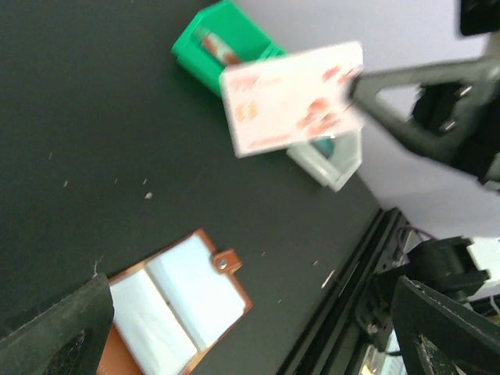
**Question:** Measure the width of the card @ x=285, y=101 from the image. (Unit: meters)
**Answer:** About 0.054 meters.

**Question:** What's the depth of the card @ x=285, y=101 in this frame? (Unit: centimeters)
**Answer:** About 19.4 centimeters.

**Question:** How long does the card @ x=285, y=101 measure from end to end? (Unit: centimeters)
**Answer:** About 7.9 centimeters.

